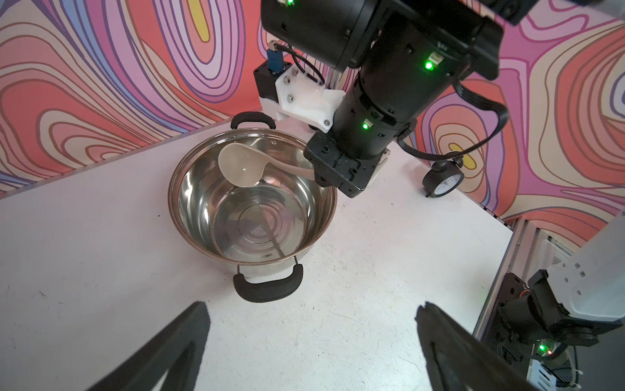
Tool tip moves 480 mm along its heading. Still short of the pot at <189, 202> afterwards? (Y/N)
N

How far does the TCP still need to travel forward to reach the level of the spoon at <236, 167> in mm? Tell me briefly.
It's 342 mm.

In the left-right direction, how far is the pot at <189, 202> from the fingers in mm? Tell me briefly.
192 mm to the left, roughly.

Measure the sideways offset of the spoon at <236, 167> from the jaws. Measure in mm. Tell me briefly.
152 mm to the left, more or less.

